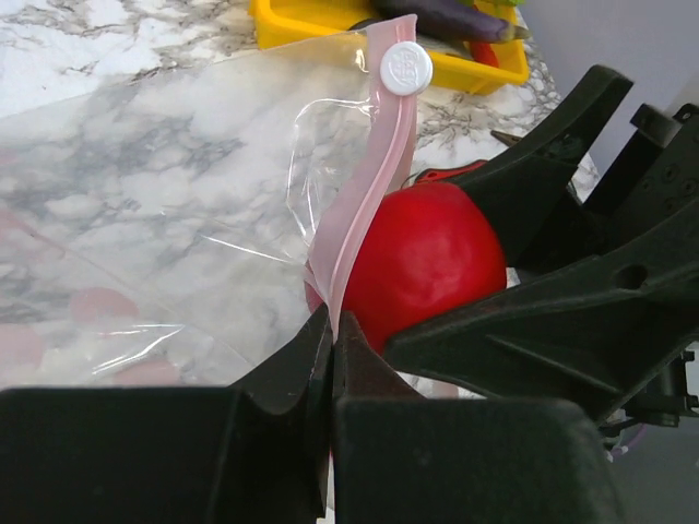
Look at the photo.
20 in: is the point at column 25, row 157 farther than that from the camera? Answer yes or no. No.
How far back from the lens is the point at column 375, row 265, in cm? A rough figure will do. 15 cm.
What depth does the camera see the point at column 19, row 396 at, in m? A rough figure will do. 0.03 m.
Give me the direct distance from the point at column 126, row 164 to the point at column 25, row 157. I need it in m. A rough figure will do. 0.07 m.
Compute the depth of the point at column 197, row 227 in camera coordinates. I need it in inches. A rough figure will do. 16 in.
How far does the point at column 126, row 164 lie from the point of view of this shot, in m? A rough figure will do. 0.38 m.
